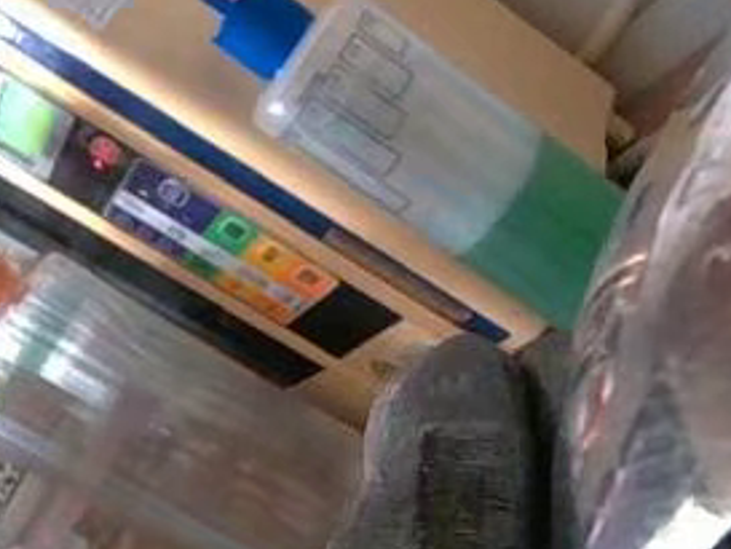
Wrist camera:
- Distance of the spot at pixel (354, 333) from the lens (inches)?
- The spot at pixel (354, 333) appears at a camera distance of 19.2 inches.
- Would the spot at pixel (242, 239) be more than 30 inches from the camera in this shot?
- No
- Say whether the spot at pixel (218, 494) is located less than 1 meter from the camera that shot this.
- Yes
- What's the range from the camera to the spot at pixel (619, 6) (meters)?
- The spot at pixel (619, 6) has a depth from the camera of 0.496 meters.
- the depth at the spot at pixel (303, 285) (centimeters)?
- The estimated depth of the spot at pixel (303, 285) from the camera is 47.2 centimeters.
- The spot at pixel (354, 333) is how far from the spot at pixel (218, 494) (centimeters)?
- The direct distance between the spot at pixel (218, 494) and the spot at pixel (354, 333) works out to 9.3 centimeters.
